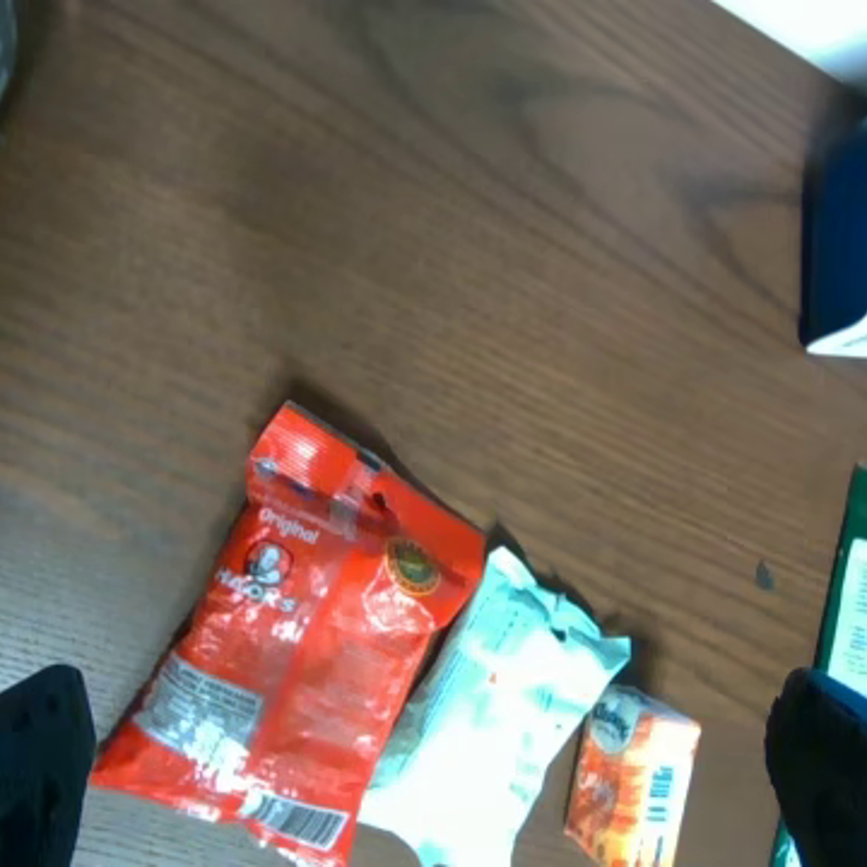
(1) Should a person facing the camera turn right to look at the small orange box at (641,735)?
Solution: No
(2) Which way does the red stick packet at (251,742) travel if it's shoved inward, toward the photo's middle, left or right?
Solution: Right
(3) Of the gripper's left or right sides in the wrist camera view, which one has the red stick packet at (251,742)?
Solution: Left
